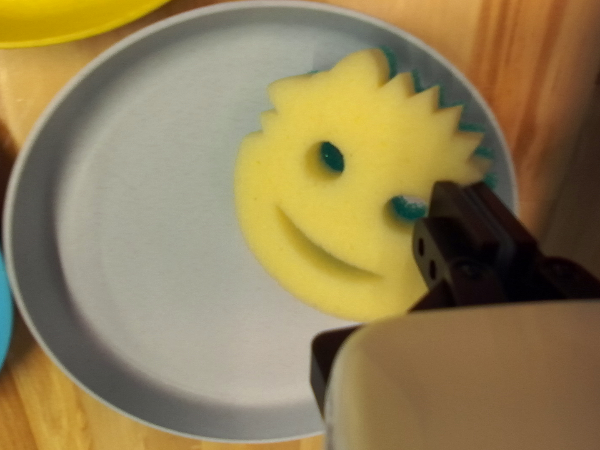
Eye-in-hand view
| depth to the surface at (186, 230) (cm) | 22.4 |
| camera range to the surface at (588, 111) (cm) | 23.8 |
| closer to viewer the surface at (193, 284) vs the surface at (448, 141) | surface at (448, 141) |
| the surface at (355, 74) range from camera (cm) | 14.9 |
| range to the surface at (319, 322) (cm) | 26.8 |
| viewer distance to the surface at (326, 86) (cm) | 15.4 |
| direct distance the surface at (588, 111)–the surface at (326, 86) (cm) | 16.4 |
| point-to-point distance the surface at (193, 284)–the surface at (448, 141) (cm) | 15.3 |
